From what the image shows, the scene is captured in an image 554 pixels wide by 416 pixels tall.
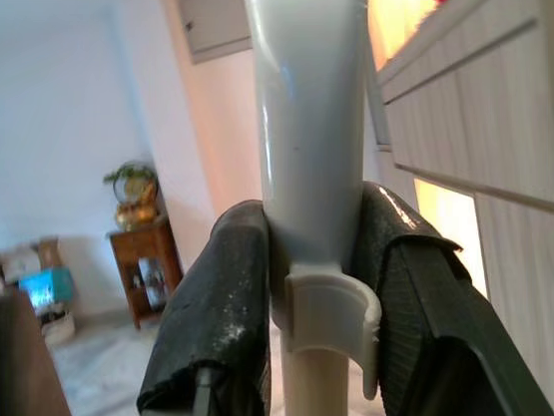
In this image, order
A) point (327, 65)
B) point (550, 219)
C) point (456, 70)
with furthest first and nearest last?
point (456, 70) > point (550, 219) > point (327, 65)

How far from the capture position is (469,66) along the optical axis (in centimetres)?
106.0

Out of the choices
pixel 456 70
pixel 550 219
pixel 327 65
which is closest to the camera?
pixel 327 65

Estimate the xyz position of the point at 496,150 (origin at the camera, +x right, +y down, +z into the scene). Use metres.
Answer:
(0.512, -0.135, 0.964)

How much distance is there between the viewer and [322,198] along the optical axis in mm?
77

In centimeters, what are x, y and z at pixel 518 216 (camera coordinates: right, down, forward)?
(53.8, 2.0, 92.1)

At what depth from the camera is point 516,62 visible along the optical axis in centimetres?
84.7

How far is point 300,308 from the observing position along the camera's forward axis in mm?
77

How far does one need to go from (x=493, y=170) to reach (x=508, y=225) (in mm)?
138

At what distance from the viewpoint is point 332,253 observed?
80 millimetres

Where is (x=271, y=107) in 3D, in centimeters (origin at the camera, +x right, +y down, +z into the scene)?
(-0.1, -1.9, 7.5)

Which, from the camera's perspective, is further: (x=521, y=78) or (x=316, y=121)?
(x=521, y=78)

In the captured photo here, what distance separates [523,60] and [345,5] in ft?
3.056

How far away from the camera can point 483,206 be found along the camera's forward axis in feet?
3.576

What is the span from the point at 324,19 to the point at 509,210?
1031 mm

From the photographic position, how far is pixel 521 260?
935 mm

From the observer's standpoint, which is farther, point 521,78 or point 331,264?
point 521,78

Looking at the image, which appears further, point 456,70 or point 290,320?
point 456,70

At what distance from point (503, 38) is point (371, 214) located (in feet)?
3.319

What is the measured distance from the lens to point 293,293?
7.6 cm

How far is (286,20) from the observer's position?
71mm

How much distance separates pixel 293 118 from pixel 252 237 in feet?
0.075
